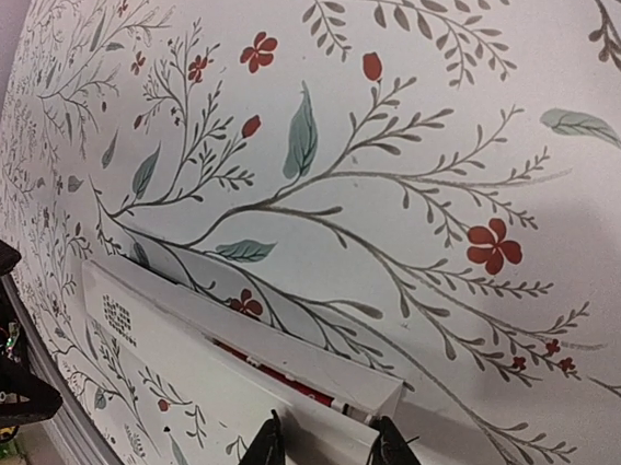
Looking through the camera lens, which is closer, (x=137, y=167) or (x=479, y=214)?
(x=479, y=214)

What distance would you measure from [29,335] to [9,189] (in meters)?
0.18

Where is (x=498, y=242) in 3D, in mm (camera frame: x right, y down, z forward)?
(47, 2, 86)

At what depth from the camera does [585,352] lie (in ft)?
0.24

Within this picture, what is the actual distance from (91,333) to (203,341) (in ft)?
0.54

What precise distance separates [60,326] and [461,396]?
304mm

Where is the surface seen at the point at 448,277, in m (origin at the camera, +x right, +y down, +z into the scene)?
(0.036, 0.012, 0.094)

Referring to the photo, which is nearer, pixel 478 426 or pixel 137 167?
pixel 478 426

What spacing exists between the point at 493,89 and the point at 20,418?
223mm

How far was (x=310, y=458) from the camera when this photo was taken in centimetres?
8.6

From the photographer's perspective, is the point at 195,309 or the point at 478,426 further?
the point at 195,309

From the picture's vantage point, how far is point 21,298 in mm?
344

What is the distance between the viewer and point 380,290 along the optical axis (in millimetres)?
105

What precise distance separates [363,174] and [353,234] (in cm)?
1.8

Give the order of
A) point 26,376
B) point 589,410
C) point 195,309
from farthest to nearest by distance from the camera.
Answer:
point 26,376 > point 195,309 > point 589,410

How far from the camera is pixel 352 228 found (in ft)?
0.36

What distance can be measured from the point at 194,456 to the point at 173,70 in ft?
0.63

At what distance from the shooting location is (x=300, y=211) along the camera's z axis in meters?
0.12

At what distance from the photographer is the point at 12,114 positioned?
375mm

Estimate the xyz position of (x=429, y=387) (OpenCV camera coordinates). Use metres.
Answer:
(0.034, 0.044, 0.097)

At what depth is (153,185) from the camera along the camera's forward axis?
16.5 cm

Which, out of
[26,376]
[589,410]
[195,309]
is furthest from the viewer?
[26,376]

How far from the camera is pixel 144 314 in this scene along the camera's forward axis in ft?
0.41
